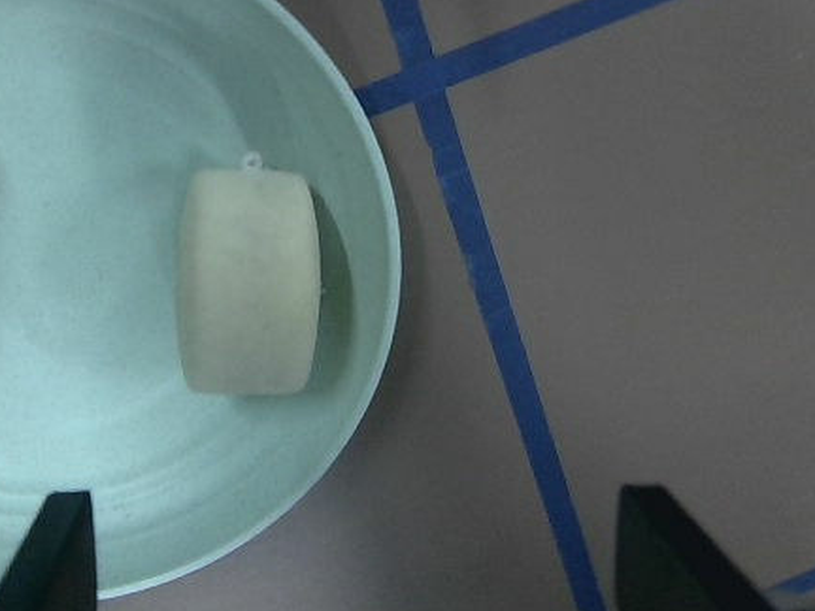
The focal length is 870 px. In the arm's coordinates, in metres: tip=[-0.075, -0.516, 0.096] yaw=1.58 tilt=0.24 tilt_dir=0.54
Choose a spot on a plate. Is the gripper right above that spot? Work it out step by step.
Plate: at (99, 61)
Where the gripper would land: (296, 337)
Error right in the image: about -0.048 m
Error up in the image: about 0.067 m
Image right, in the arm's axes = (cos(yaw), sin(yaw)) = (cos(1.58), sin(1.58)) = (-0.009, 1.000)
Image up, in the arm's axes = (-sin(yaw), cos(yaw)) = (-1.000, -0.009)
Move = error right * image right + error up * image up = -0.048 * (-0.009, 1.000) + 0.067 * (-1.000, -0.009) = (-0.067, -0.049) m
Goal = tip + move = (-0.075, -0.516) + (-0.067, -0.049) = (-0.142, -0.565) m
Distance to move = sqrt((-0.067)^2 + (-0.049)^2) = 0.083 m
Lined up (within 0.02 m)? 0.083 >= 0.02, so no
